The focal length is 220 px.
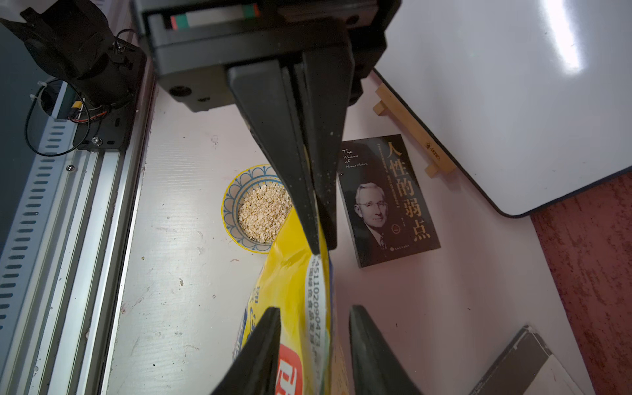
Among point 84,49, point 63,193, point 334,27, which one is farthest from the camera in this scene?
point 63,193

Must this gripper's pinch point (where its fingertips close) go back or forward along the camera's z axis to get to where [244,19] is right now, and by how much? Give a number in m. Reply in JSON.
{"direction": "back", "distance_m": 0.018}

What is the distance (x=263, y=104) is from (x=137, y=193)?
1.203ft

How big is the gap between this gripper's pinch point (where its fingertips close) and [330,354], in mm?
16

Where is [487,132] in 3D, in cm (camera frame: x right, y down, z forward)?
(27.3, -8.9, 34.5)

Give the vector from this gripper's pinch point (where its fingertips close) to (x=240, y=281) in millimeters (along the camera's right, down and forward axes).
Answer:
(-105, 70, 230)

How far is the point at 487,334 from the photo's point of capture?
354 millimetres

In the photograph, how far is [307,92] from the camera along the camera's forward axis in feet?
0.28

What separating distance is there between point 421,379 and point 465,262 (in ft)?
0.62

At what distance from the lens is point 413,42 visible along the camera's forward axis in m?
0.37

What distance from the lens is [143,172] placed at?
0.35m

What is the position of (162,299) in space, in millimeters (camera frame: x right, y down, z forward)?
(-206, 135, 304)

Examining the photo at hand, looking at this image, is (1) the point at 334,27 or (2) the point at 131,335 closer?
(1) the point at 334,27

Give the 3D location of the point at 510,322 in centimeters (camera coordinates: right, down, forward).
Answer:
(32.7, 20.0, 36.6)

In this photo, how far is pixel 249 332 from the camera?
0.20 m

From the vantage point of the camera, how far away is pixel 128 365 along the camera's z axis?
277 millimetres

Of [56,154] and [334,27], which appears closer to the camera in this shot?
[334,27]

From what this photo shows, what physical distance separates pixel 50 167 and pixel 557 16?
2.344 ft

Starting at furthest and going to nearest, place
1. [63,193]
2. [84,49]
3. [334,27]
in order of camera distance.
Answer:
[63,193] → [84,49] → [334,27]

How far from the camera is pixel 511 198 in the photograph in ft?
1.16

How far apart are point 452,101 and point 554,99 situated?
0.385 feet

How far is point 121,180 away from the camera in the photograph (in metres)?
0.34

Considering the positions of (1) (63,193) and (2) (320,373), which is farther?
(1) (63,193)

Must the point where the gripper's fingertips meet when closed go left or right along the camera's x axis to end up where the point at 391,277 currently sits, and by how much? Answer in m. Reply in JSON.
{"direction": "right", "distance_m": 0.127}

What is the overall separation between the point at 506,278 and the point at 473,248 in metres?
0.07

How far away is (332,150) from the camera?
0.09m

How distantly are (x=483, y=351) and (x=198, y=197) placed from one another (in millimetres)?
501
